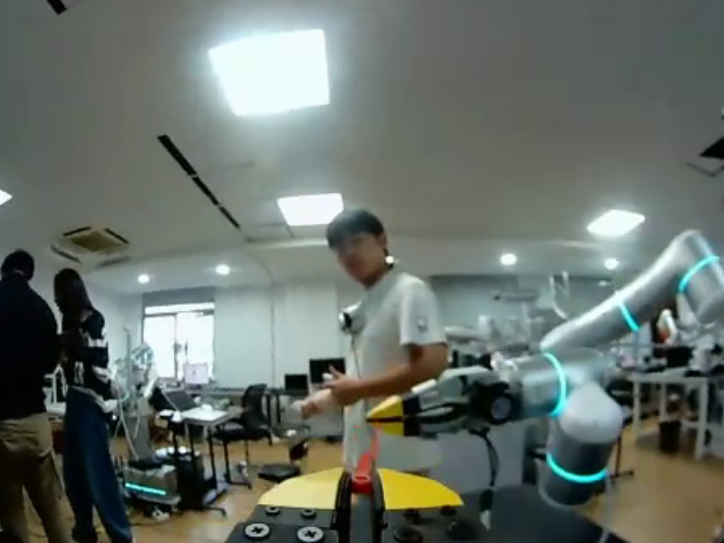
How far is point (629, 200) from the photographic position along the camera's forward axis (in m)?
2.982

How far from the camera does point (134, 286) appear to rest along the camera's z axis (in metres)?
4.598

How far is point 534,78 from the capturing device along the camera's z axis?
65.16 inches

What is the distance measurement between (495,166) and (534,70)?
1.166m

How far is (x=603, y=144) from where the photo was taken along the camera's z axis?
7.094ft

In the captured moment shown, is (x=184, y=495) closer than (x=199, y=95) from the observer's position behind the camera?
No

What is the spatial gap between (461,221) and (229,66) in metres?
3.020

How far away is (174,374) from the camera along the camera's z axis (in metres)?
4.630

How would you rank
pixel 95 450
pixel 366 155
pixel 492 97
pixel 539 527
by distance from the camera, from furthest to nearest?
pixel 366 155, pixel 492 97, pixel 95 450, pixel 539 527

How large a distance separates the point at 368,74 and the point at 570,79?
1240mm

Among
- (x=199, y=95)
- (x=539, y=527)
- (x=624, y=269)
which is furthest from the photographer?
(x=624, y=269)

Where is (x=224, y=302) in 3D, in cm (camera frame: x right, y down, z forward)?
(-210.7, 42.4, 495.7)

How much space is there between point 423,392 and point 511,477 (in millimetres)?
1614

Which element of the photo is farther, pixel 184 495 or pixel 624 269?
pixel 624 269

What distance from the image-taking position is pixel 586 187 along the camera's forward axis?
9.464 ft

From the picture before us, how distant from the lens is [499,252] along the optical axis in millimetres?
4631

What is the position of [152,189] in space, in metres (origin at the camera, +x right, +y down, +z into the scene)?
(-1.792, -0.778, 2.506)

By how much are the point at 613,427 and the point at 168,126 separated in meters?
2.500

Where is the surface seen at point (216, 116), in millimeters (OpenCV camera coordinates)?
(-913, -1023, 1896)

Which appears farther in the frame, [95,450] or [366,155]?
[366,155]

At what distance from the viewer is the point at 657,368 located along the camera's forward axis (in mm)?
2827

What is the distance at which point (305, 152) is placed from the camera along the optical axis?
7.980 feet

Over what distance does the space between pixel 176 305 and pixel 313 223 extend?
2929 millimetres
